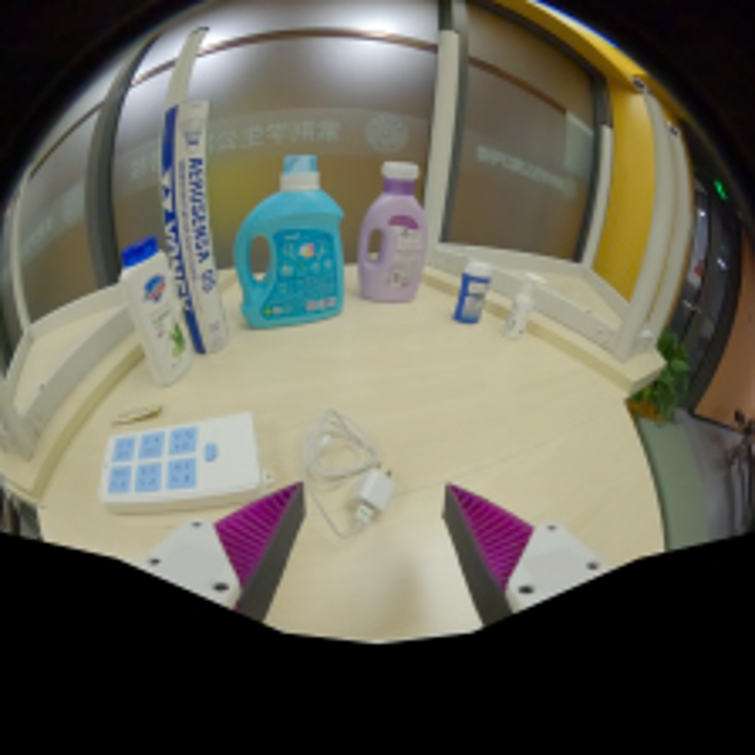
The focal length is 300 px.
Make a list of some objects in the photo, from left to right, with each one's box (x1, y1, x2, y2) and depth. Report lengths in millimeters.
- white power strip: [98, 411, 263, 512], 239 mm
- white bottle with blue cap: [118, 236, 192, 384], 261 mm
- blue and white box: [162, 101, 229, 354], 315 mm
- blue detergent bottle: [233, 155, 344, 327], 442 mm
- white charger with cable: [303, 411, 394, 539], 243 mm
- purple detergent bottle: [357, 162, 428, 303], 531 mm
- small blue bottle: [455, 260, 492, 324], 475 mm
- white pump bottle: [502, 273, 546, 340], 489 mm

